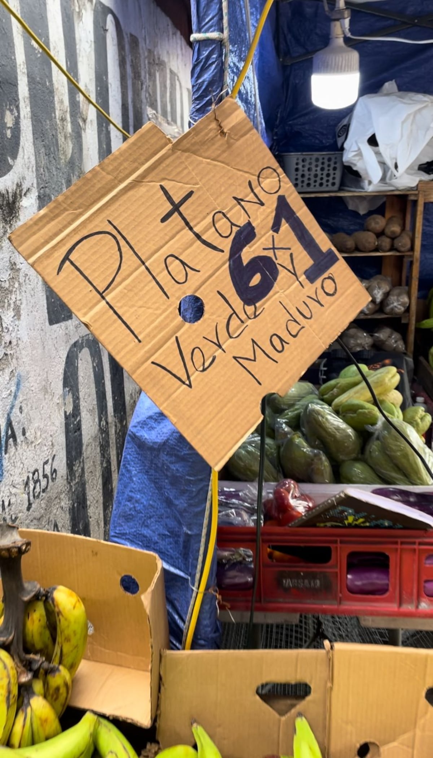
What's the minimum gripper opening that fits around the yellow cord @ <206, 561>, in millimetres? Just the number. 12
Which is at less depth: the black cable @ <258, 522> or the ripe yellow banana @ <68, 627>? ripe yellow banana
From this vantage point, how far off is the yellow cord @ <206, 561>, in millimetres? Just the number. 1555
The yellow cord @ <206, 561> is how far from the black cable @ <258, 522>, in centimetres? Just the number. 12.2
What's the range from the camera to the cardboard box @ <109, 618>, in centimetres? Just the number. 154.8
